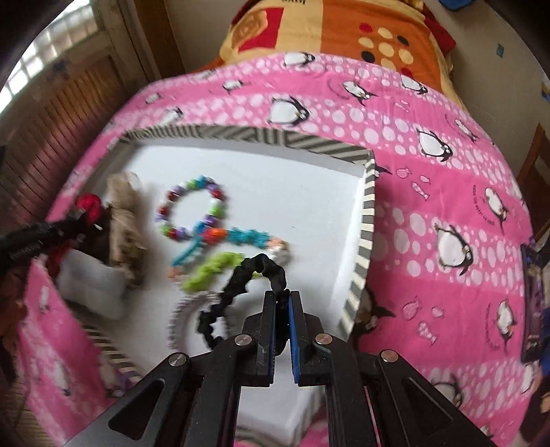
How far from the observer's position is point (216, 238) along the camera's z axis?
0.533 ft

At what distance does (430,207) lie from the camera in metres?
0.167

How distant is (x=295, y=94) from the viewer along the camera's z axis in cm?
23.0

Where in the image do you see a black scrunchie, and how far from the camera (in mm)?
(241, 279), 128 mm

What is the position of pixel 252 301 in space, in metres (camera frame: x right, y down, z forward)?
(-0.017, 0.041, 0.145)

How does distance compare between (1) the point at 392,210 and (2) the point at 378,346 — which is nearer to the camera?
(2) the point at 378,346

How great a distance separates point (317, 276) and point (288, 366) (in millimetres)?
66

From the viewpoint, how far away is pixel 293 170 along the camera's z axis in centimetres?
19.1

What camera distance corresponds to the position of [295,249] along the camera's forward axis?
159 mm

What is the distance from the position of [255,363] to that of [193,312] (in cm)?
9.1

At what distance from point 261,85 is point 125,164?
0.751ft

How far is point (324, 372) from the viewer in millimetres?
64

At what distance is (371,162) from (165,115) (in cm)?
32.2

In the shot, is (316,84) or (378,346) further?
(316,84)

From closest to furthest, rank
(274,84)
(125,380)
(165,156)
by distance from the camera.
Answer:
(125,380)
(165,156)
(274,84)

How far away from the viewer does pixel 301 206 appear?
0.174 meters

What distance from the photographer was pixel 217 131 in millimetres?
191

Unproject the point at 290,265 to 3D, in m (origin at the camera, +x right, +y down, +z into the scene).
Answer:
(0.010, 0.015, 0.154)
